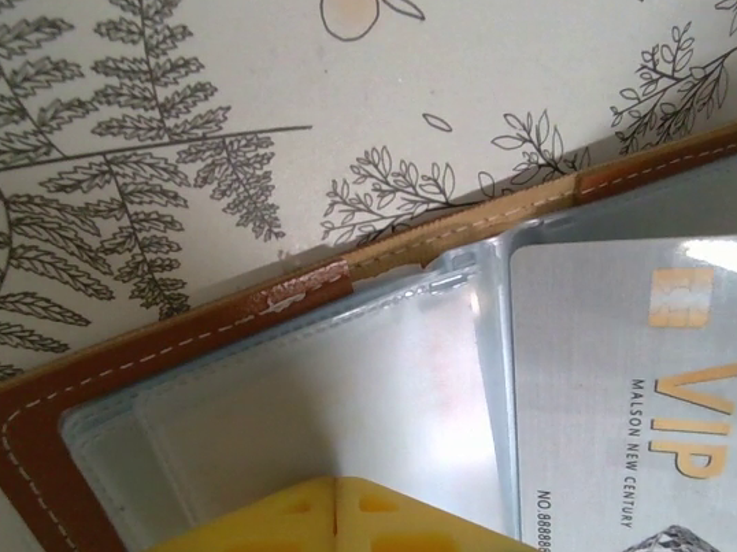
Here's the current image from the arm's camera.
Query: Would the tool's pointing direction hit within 30 millimetres of the pale silvery credit card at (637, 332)?
Result: No
Query: What is the distance between the camera and the pale silvery credit card?
Result: 88 millimetres
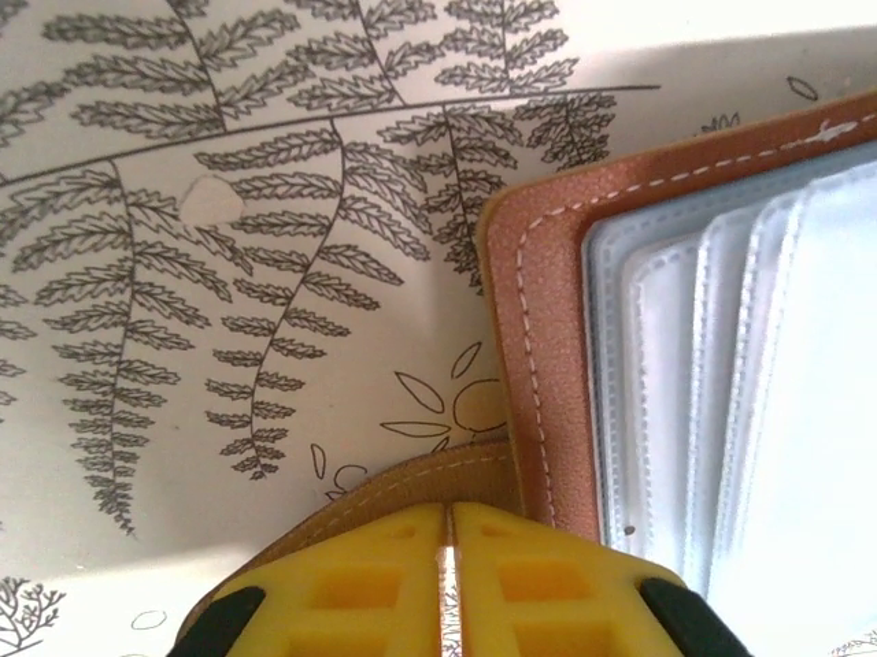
Query: What is the distance between the camera and the pale fern-printed table cover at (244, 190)?
Result: 64 millimetres
